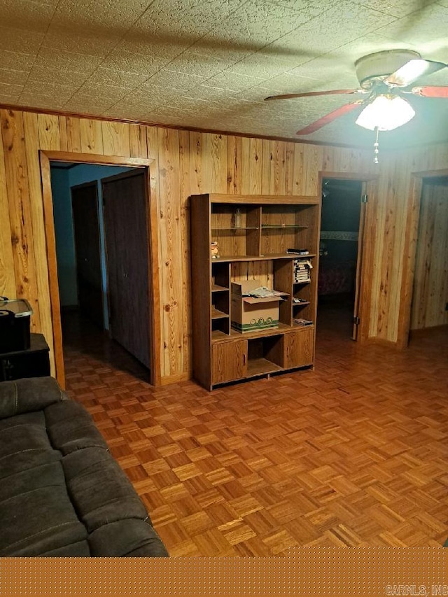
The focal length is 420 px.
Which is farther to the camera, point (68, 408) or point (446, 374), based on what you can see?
point (446, 374)

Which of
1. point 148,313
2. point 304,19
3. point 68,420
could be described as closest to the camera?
point 304,19

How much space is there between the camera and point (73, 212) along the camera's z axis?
6.42 metres

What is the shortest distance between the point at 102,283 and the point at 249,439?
10.6 ft

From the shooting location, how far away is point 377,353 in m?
4.68

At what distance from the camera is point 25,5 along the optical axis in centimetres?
151

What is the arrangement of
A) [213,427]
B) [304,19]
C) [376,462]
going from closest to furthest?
[304,19]
[376,462]
[213,427]

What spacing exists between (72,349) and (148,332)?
1.28 m

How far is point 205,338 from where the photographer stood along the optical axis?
365cm

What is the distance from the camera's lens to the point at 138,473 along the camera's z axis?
2.49 metres

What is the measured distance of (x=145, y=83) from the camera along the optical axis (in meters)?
2.40

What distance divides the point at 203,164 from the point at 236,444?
2344 millimetres

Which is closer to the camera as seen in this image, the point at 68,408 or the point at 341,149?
the point at 68,408

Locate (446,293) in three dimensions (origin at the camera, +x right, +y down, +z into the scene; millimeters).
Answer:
(2970, -65, 5566)

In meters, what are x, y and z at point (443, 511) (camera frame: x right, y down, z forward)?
(1.13, 1.09, 2.14)

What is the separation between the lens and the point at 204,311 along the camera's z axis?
143 inches

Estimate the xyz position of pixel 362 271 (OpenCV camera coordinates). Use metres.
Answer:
(1.61, -0.32, 4.87)

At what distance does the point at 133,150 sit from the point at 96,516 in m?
2.75

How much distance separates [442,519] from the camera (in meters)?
2.09

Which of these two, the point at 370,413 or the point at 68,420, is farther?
the point at 370,413

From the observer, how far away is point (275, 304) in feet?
13.0

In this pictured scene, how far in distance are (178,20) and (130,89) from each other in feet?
3.15

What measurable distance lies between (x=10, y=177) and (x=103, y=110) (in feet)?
2.65
